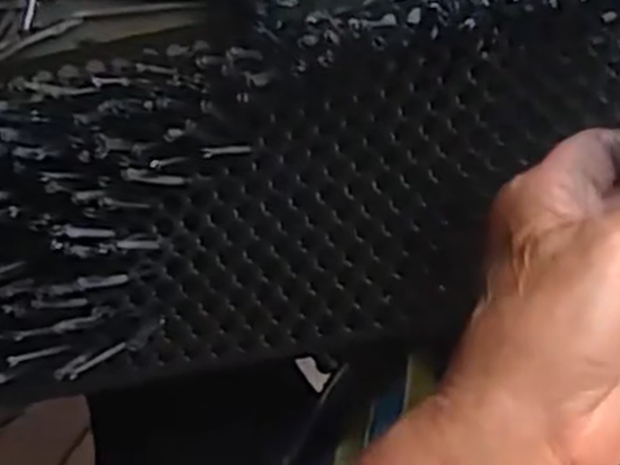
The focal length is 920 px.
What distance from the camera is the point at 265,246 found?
1.271 feet

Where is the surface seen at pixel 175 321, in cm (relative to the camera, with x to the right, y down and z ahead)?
(-5.5, 3.7, 40.1)

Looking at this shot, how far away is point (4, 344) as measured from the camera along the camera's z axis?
1.233 ft

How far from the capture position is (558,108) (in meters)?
0.352

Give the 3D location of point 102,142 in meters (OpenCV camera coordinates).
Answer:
(-0.078, -0.035, 0.360)

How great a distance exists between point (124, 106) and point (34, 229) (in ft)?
0.196

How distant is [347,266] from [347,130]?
0.183 feet

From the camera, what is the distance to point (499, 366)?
0.256 metres

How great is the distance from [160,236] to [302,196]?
0.206ft

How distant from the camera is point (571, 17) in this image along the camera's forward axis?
0.346 m

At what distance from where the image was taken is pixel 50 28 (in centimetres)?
49.7

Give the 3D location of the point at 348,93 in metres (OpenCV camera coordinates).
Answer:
(0.016, -0.057, 0.371)

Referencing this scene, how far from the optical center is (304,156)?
382 millimetres

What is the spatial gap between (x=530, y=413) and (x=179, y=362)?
0.190 metres

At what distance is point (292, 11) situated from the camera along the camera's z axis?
1.198 feet

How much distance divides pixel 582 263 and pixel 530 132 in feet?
0.362

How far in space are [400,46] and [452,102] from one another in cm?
3.1

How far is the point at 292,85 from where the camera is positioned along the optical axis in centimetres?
37.6
